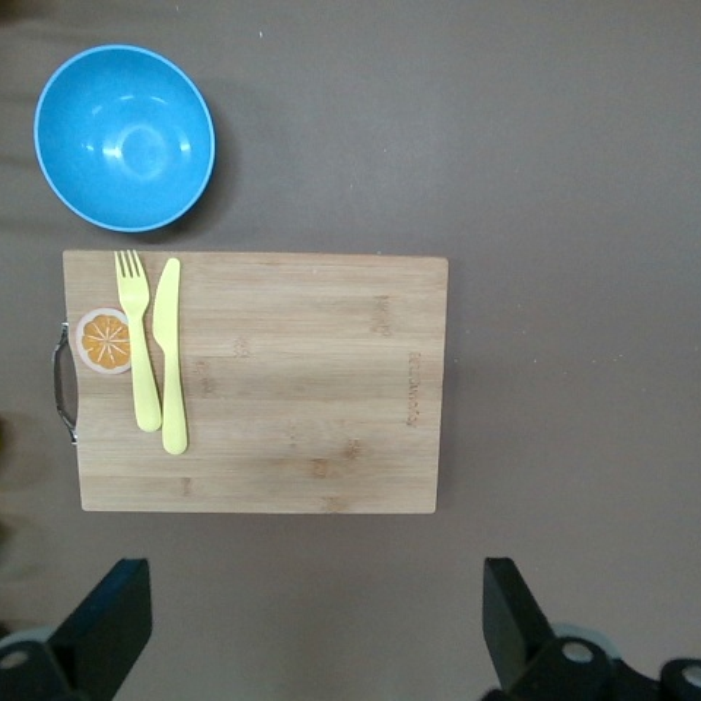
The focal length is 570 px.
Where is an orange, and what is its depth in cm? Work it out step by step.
Location: (104, 349)
Edge pixels: (102, 308), (102, 373)
Apparent size = 373 − 308 = 65 px
Actual size ≈ 5.6 cm
Distance = focal length × actual size ÷ apparent size = 570 × 5.6 ÷ 65 = 49.1 cm
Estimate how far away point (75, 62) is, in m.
0.410
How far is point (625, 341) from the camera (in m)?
0.521
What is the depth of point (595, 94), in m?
0.481
